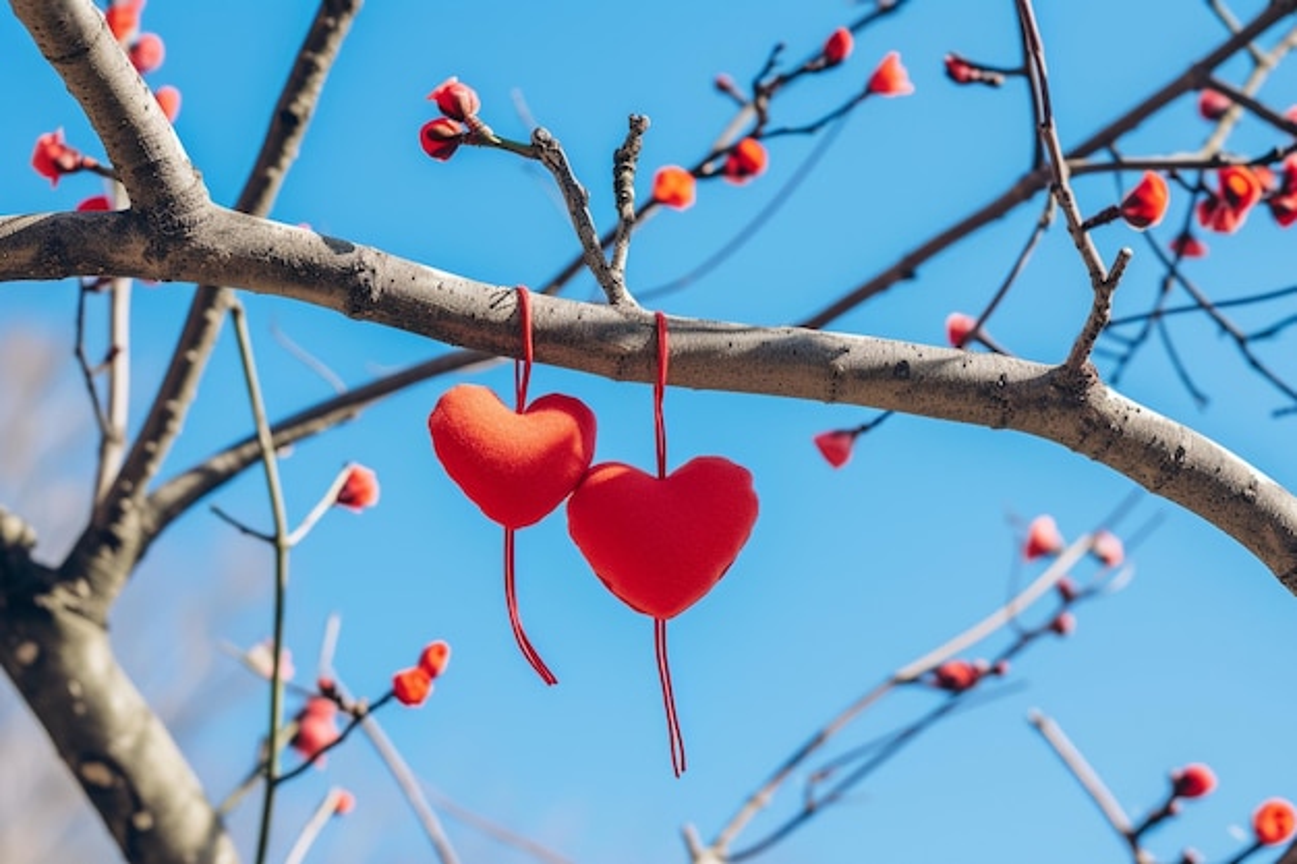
Report the depth value at the hanging heart at column 664, row 533. (Unit: mm) Tell me briefly. Maybe 578 mm.
How far off is the budding twig at column 581, row 216 from whoever took this picture? (Unit: mm) Tell me briefly. It's roughly 572 mm from the lens.
Under 240 mm from the camera, the surface at column 469, row 315? Reply YES or NO. NO
What's the depth of the surface at column 637, row 353 in this frame? (Unit: mm) Tell me briefly. Approximately 556 mm.
How much distance separates the camera from the surface at column 550, row 452? (Unit: mm) Tell me briefly. The depth is 575 mm.
i need the depth for the surface at column 81, row 251
(Unit: mm) Tell me briefly. Maybe 549 mm.
How far is it from the budding twig at column 581, row 216 over to the surface at column 81, row 251? (Unit: mm) Tell me briefly. Just about 131 mm.
